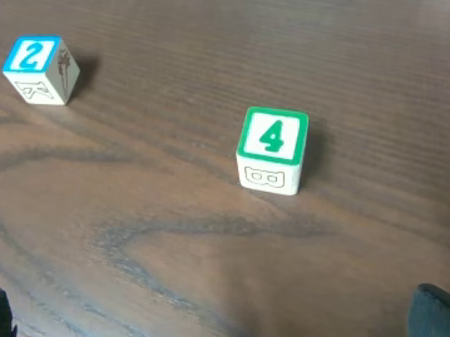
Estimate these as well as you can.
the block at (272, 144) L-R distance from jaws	Right: 3 cm.
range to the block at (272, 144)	19 cm.
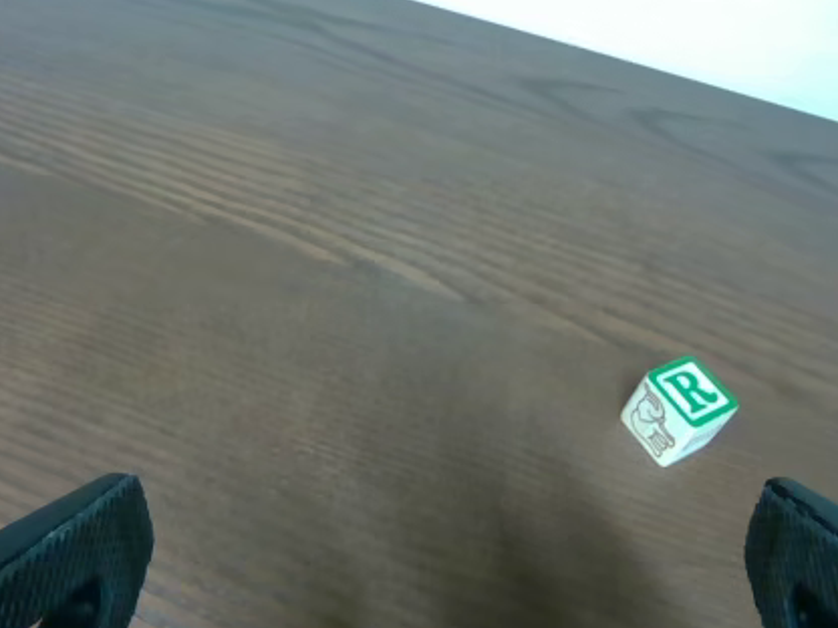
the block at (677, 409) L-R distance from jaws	Right: 9 cm.
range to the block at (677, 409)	26 cm.
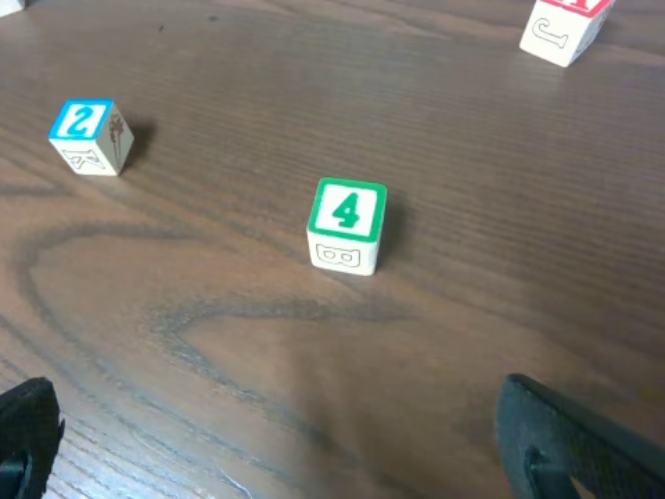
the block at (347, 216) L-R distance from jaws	Right: 3 cm.
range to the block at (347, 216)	19 cm.
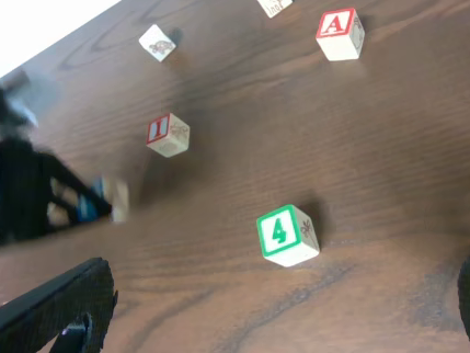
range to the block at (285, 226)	24 cm.
